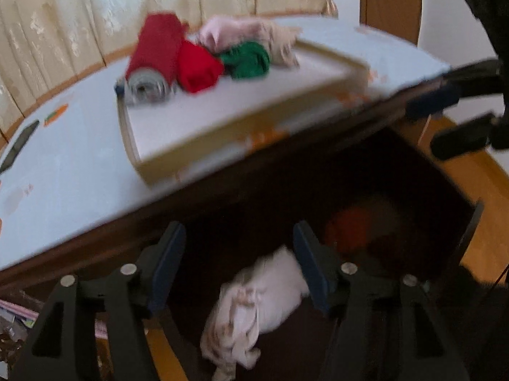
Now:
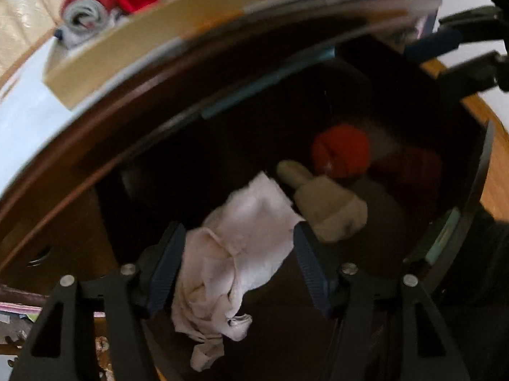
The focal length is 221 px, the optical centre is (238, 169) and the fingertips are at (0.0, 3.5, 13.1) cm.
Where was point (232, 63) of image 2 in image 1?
[274, 168]
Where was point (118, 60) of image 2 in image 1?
[192, 156]
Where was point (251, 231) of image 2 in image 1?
[270, 287]
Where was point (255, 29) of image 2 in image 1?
[296, 144]
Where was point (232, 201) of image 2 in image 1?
[258, 264]
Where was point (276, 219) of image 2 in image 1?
[290, 281]
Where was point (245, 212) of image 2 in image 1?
[266, 273]
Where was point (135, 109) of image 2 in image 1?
[201, 198]
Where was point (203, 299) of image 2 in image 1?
[229, 336]
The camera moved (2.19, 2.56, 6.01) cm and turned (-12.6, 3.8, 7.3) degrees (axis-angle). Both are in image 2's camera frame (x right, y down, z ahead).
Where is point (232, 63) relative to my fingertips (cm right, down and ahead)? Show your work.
Same point in image 1: (274, 168)
Lens distortion: too large to triangulate
Depth ≈ 14.5 cm
Right of the camera ≈ -0.4 cm
Down from the camera ≈ -7.6 cm
Offset = (right, down, depth) - fingertips = (-0.4, -7.6, 14.5) - (0.0, 3.5, 13.1) = (-0.4, -11.1, 1.4) cm
Between the fingers? no
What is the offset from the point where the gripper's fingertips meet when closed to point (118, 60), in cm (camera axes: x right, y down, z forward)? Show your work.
Same point in image 1: (192, 156)
Lens distortion: too large to triangulate
Depth ≈ 11.1 cm
Right of the camera ≈ -7.4 cm
Down from the camera ≈ -6.8 cm
Offset = (right, down, depth) - fingertips = (-7.4, -6.8, 11.1) - (0.0, 3.5, 13.1) = (-7.4, -10.3, -2.0) cm
Between the fingers? no
